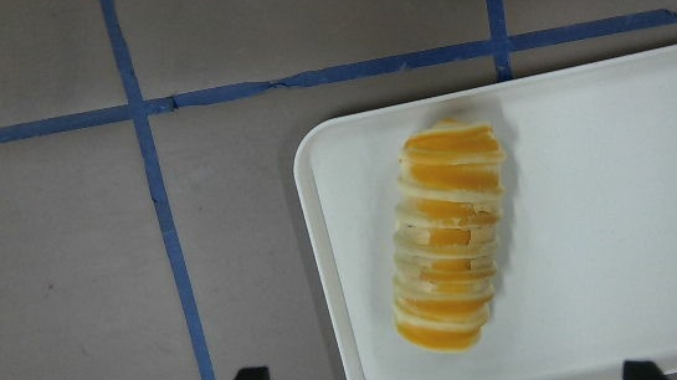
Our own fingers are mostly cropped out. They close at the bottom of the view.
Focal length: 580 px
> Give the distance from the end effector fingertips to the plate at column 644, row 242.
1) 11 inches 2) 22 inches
1
